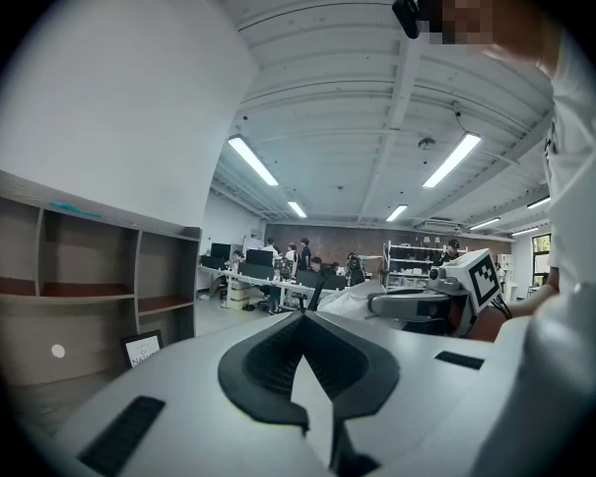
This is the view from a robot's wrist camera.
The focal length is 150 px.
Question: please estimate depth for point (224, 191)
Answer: Close to 12.0 ft.

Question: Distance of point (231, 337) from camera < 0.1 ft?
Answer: no

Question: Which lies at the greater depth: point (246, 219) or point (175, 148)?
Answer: Point (246, 219).

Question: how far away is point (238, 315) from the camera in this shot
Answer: Close to 8.5 ft.

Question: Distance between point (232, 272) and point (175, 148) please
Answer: approx 9.0 ft

